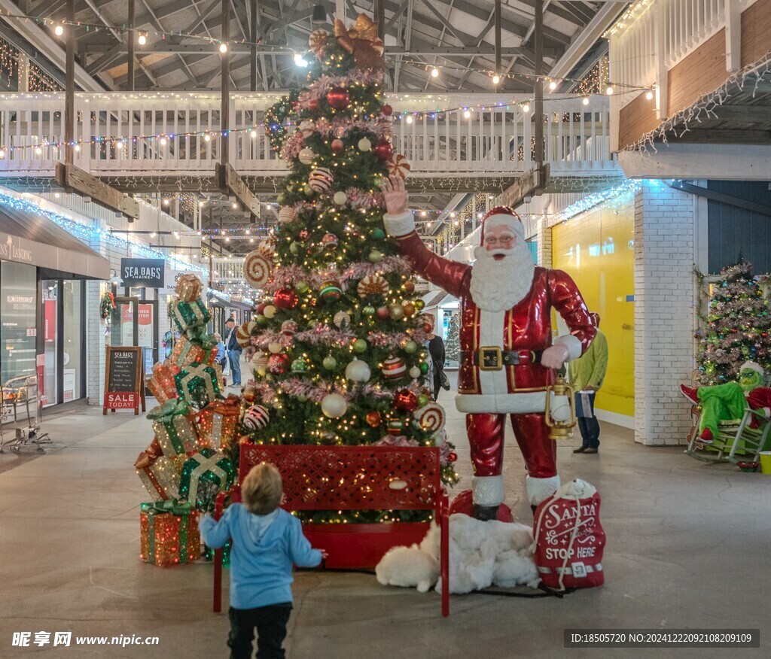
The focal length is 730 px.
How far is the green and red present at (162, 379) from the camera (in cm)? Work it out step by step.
Edges: (164, 360), (164, 403)
Physical size ~ 30.8 cm
Apparent size = 403 - 360 = 43 px
Distance from the camera = focal length * physical size / apparent size = 730 * 30.8 / 43 = 522.9 cm
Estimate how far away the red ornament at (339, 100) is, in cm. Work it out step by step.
Edges: (326, 98), (349, 98)
Physical size ~ 16.1 cm
Apparent size = 349 - 326 = 23 px
Distance from the camera = focal length * physical size / apparent size = 730 * 16.1 / 23 = 511.0 cm
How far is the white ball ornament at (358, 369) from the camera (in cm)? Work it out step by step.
Edges: (345, 371), (370, 371)
Physical size ~ 17.0 cm
Apparent size = 370 - 345 = 25 px
Distance from the camera = focal length * physical size / apparent size = 730 * 17.0 / 25 = 496.4 cm
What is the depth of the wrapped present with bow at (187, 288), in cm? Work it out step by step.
Edges: (188, 273), (188, 302)
Physical size ~ 20.6 cm
Apparent size = 302 - 273 = 29 px
Distance from the camera = focal length * physical size / apparent size = 730 * 20.6 / 29 = 518.6 cm
